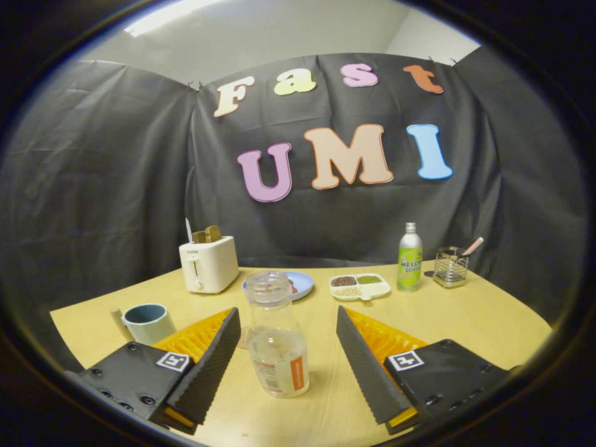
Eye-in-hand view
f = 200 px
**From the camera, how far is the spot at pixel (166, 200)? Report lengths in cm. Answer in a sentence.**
From the lens, the spot at pixel (166, 200) is about 89.5 centimeters away.

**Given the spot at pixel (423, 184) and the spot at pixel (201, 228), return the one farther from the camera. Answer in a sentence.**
When the spot at pixel (423, 184) and the spot at pixel (201, 228) are compared by camera distance, the farther is the spot at pixel (201, 228).

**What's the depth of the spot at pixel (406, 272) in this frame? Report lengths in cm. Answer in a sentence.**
The distance from the camera to the spot at pixel (406, 272) is 41.9 centimeters.

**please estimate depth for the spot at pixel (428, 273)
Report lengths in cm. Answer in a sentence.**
The picture puts the spot at pixel (428, 273) at a depth of 50.7 centimeters.

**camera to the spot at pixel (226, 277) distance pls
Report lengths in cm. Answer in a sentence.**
The estimated depth of the spot at pixel (226, 277) from the camera is 56.5 centimeters.

